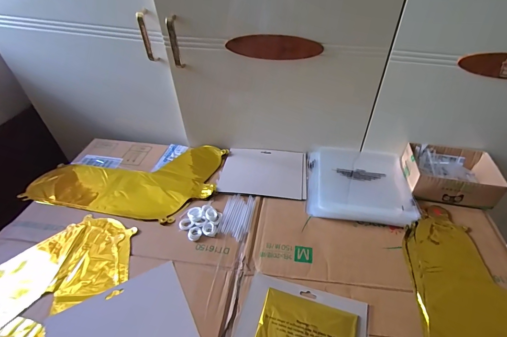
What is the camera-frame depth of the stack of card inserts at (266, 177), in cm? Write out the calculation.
Edge pixels: (220, 171), (305, 179)
Physical size parallel to the image plane ≈ 20.6 cm
Size in pixels = √((305 - 220)² + (179 - 171)²) = 85 px
Focal length ≈ 280 px
Distance from the camera = focal length × physical size / size in pixels = 280 × 20.6 / 85 = 67.9 cm
